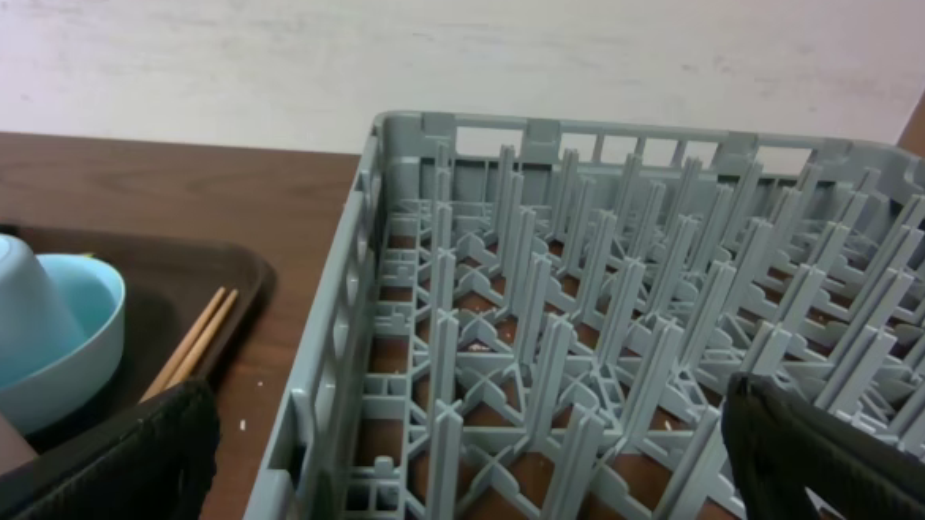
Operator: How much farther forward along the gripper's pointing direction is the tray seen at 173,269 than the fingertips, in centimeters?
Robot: About 27.0 cm
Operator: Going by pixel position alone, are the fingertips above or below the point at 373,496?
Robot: Above
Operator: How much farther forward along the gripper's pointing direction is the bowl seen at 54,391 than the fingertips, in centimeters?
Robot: About 12.9 cm
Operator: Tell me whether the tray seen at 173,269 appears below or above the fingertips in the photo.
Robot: Above
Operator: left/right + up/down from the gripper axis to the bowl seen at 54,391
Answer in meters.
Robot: Left by 0.207 m, down by 0.110 m
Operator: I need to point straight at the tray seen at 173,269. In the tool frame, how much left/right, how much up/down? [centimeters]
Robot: Left by 22.0 cm, down by 11.6 cm
